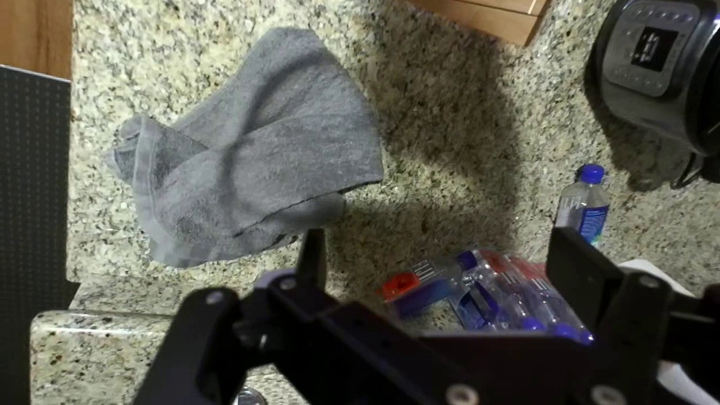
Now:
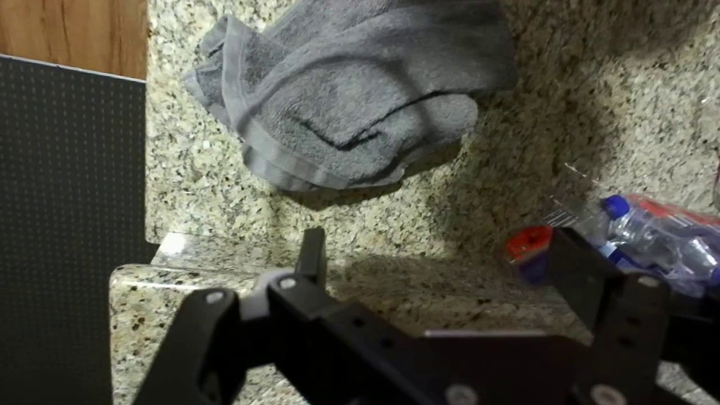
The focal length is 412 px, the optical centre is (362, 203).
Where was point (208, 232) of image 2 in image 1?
[124, 273]
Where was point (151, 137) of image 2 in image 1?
[72, 199]
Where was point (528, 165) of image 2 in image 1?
[402, 225]
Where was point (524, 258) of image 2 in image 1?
[393, 299]
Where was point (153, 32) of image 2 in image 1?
[76, 118]
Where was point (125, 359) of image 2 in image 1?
[43, 386]
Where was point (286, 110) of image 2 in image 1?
[181, 216]
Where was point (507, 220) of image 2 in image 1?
[385, 265]
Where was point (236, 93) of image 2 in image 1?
[145, 190]
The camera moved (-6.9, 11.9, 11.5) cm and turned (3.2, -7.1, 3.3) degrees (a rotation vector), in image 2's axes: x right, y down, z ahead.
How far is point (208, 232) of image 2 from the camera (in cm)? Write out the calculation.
Match in image 1: (124, 273)
Lens distortion: small
With the camera's turn undone = (124, 273) rotated by (-3.2, 7.1, -3.3) degrees = (190, 304)
Parallax in y = 304 - 232 = 72 px
Pixels from centre = 304 - 203 = 101 px
Depth = (focal length * move down - pixels from centre * move ahead) / parallax = (412 * 11.9 - 101 * 11.5) / 72 = (4902.8 - 1161.5) / 72 = 3741.3 / 72 = 52.0 cm
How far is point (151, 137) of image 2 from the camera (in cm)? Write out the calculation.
Match in image 1: (72, 199)
Lens distortion: small
With the camera's turn undone = (72, 199) rotated by (-3.2, 7.1, -3.3) degrees = (143, 236)
Parallax in y = 236 - 137 = 99 px
Pixels from centre = 236 - 203 = 33 px
Depth = (focal length * move down - pixels from centre * move ahead) / parallax = (412 * 11.9 - 33 * 11.5) / 99 = (4902.8 - 379.5) / 99 = 4523.3 / 99 = 45.7 cm
